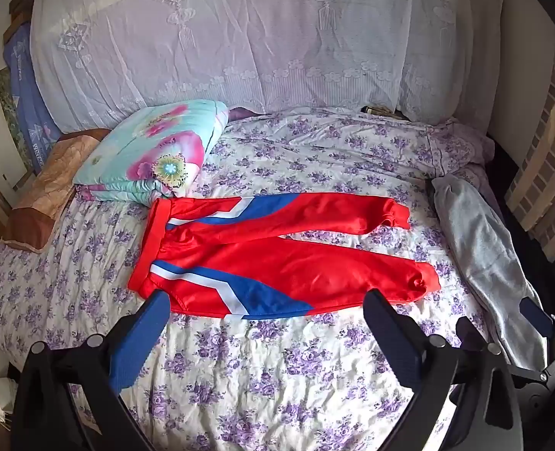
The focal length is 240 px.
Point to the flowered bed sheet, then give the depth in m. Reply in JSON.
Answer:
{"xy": [268, 377], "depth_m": 0.319}

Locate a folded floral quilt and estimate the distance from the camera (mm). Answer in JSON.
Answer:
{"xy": [161, 151], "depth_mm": 525}

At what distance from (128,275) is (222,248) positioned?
8.58 inches

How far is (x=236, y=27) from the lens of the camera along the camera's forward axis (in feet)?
1.684

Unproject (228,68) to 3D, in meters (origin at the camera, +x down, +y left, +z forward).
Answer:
(-0.506, 0.153, 0.627)

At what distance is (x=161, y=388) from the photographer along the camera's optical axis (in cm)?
28.9

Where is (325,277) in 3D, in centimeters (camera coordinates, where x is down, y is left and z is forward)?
(9.8, -9.0, 43.1)

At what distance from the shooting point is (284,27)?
50.7 centimetres

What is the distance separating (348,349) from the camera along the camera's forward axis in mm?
346

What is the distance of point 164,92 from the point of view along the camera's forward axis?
0.678 metres

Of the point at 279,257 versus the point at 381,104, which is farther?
the point at 381,104

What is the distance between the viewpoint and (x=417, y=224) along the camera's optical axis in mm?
526

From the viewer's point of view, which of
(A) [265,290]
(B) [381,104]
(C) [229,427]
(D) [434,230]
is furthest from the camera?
(B) [381,104]

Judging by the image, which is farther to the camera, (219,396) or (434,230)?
(434,230)

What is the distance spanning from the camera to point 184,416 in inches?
10.30

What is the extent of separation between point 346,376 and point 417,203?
19.06 inches

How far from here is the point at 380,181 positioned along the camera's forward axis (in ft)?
1.997

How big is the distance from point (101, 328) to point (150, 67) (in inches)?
31.28

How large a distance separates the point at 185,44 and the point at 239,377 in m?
0.879
